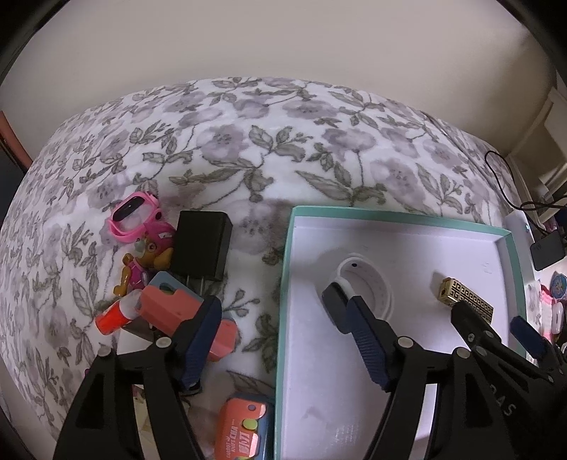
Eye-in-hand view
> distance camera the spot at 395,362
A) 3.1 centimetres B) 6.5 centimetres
B)
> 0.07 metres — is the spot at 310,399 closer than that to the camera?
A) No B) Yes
A)
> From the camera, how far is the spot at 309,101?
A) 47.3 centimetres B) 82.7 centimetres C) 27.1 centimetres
C)
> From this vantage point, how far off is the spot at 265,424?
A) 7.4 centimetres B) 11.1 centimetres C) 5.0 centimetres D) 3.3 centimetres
B)
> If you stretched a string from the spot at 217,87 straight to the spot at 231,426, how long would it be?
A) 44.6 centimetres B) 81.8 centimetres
A)
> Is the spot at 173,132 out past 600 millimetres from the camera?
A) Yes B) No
B)
